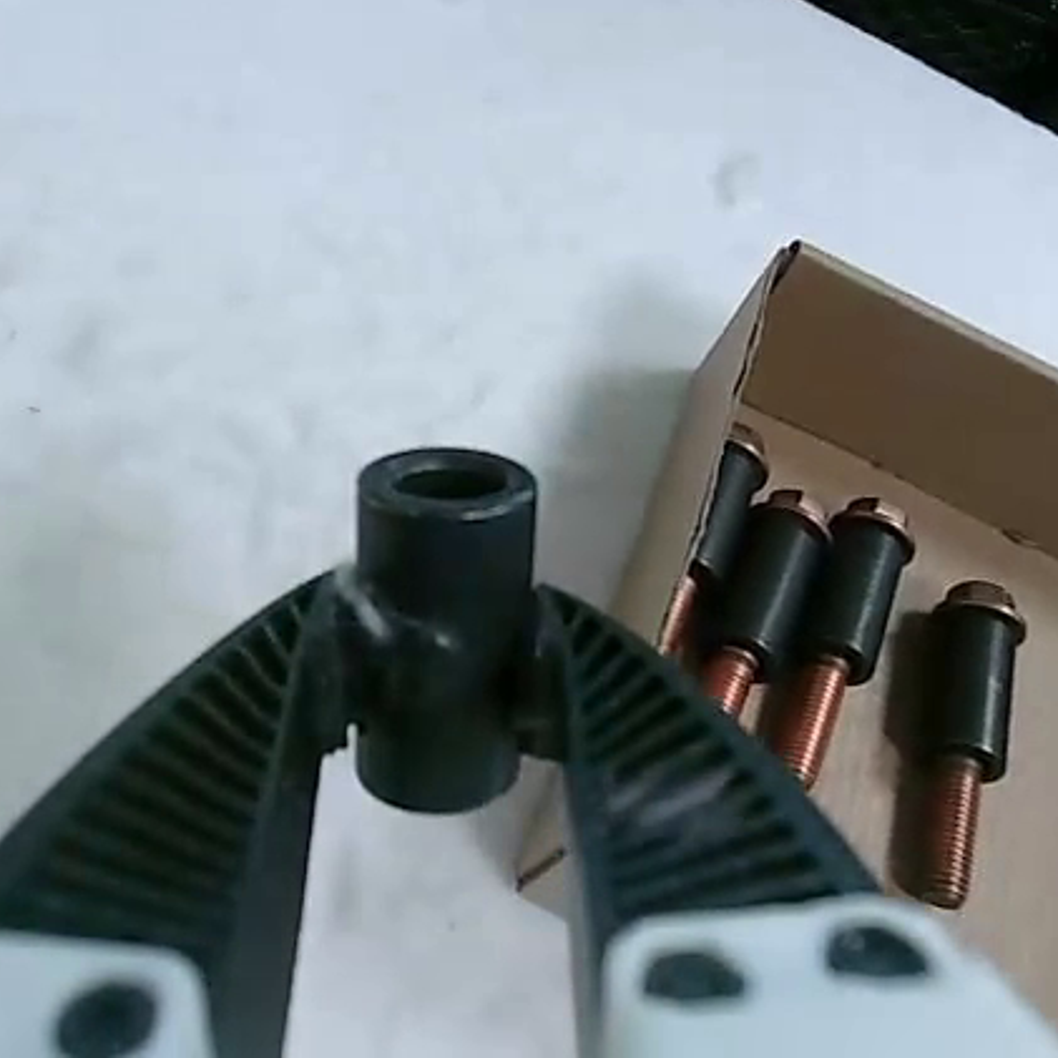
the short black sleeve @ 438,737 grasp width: 2.2 cm
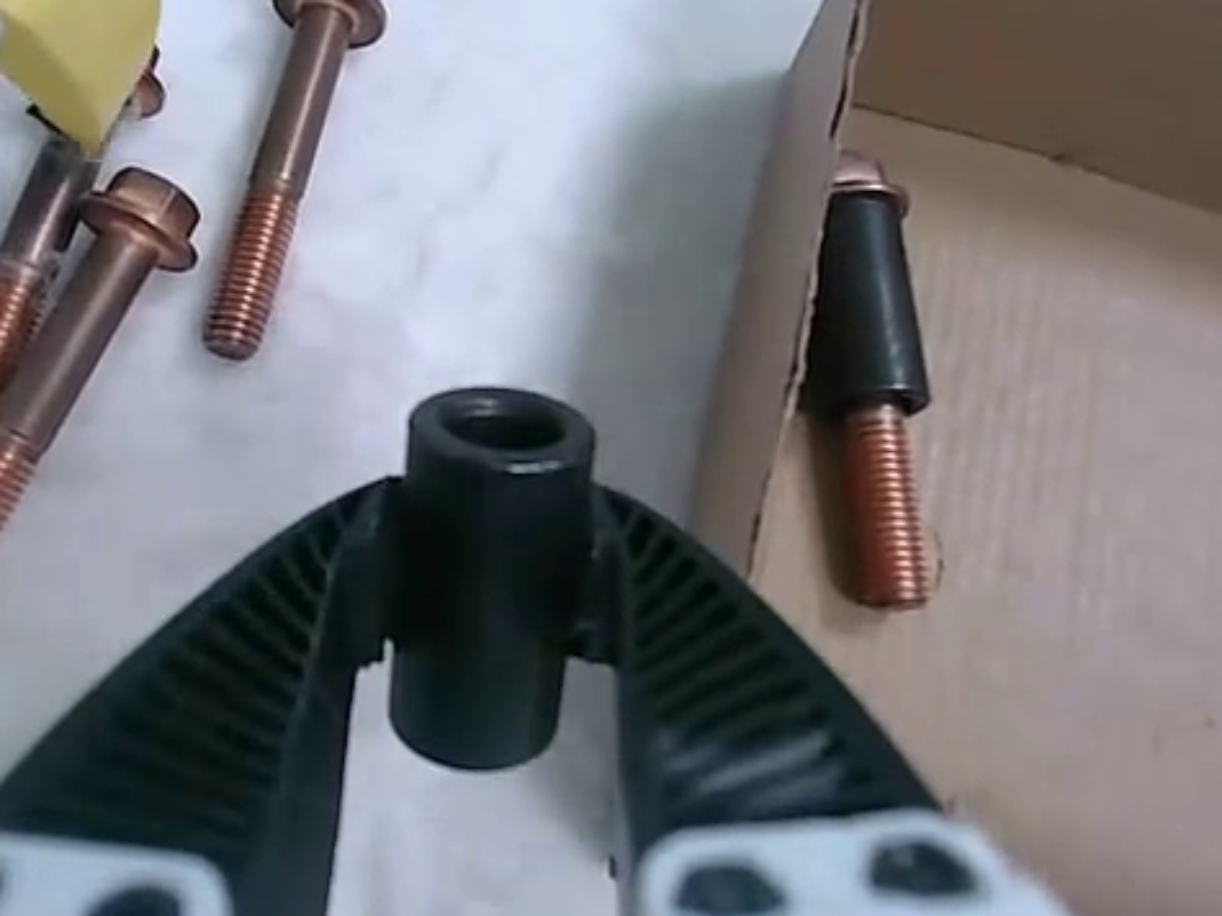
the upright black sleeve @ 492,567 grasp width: 2.0 cm
